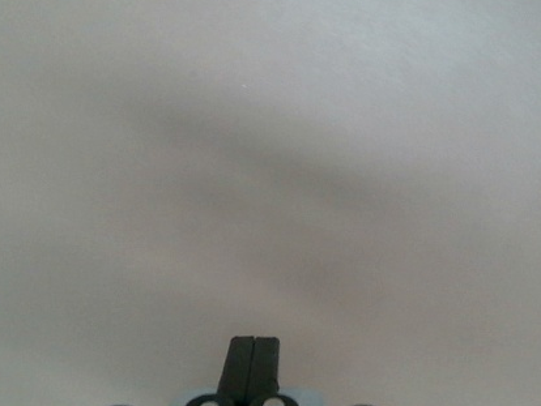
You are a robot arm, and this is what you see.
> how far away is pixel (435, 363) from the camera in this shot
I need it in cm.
Roughly 45 cm.
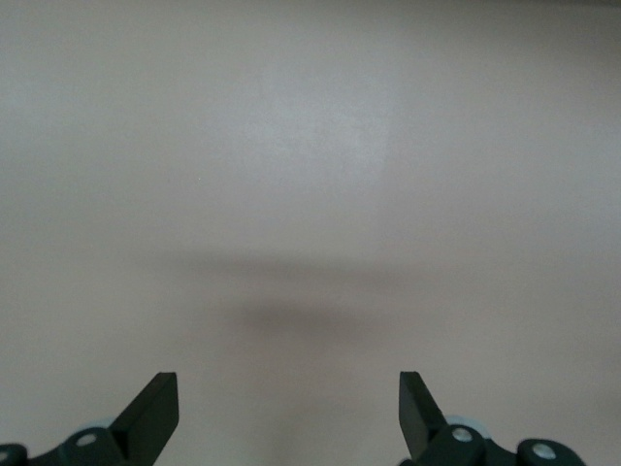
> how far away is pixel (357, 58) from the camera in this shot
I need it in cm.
Roughly 50 cm.
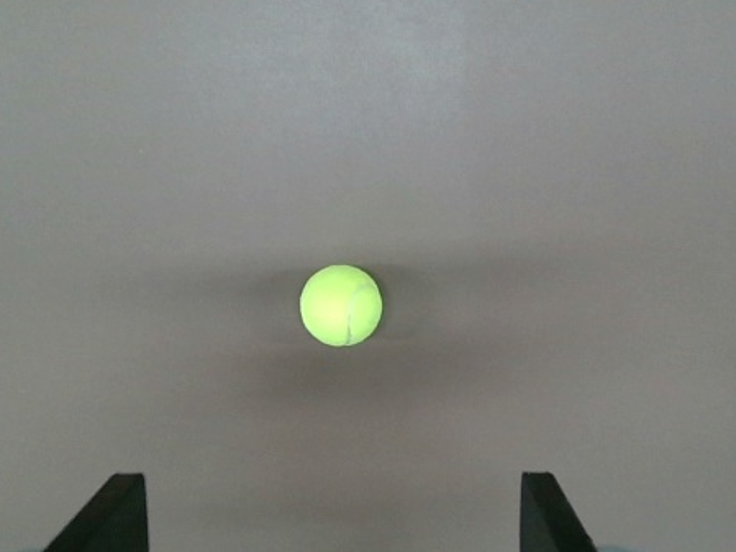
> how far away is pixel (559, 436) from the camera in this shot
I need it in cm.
Roughly 55 cm.
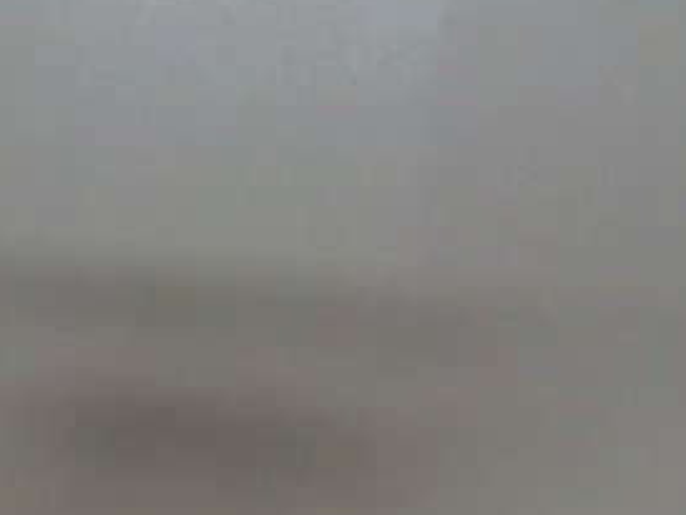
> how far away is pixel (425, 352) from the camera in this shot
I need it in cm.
Roughly 55 cm.
